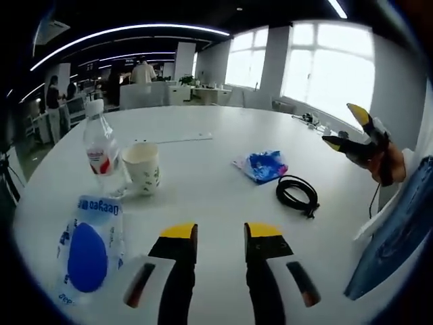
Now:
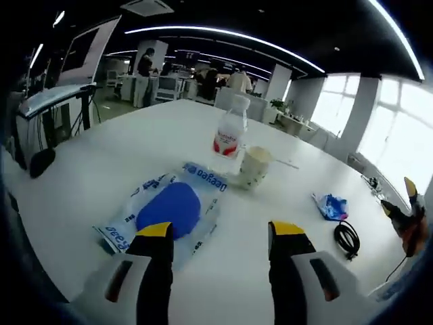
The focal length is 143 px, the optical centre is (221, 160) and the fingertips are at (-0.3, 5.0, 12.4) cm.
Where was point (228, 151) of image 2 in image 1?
[103, 168]
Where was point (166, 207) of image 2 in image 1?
[79, 257]
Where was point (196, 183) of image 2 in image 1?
[92, 218]
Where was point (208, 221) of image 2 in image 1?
[113, 257]
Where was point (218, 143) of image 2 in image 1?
[92, 164]
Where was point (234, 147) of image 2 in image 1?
[107, 161]
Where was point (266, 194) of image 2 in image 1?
[176, 188]
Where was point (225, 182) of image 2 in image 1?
[116, 202]
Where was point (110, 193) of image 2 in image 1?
out of view
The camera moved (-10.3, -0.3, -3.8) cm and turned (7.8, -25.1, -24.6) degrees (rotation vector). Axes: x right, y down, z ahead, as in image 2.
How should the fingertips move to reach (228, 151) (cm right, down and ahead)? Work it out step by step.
Match in image 1: (103, 168)
Lens distortion: too large to triangulate
Depth ≈ 26.6 cm
Right of the camera = (x − centre x) × depth ÷ focal length = (228 − 221) × 26.6 ÷ 143 = 1.3 cm
Down from the camera = (y − centre y) × depth ÷ focal length = (151 − 160) × 26.6 ÷ 143 = -1.7 cm
Offset = (right, down, depth) − fingertips = (1.3, -1.7, 26.6) − (-0.3, 5.0, 12.4) = (1.6, -6.7, 14.2) cm
Between the fingers? no
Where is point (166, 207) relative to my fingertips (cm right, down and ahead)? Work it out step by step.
Match in image 1: (79, 257)
Lens distortion: too large to triangulate
Depth ≈ 18.6 cm
Right of the camera ≈ -7.9 cm
Down from the camera ≈ 6.7 cm
Offset = (right, down, depth) − fingertips = (-7.9, 6.7, 18.6) − (-0.3, 5.0, 12.4) = (-7.6, 1.7, 6.2) cm
Between the fingers? no
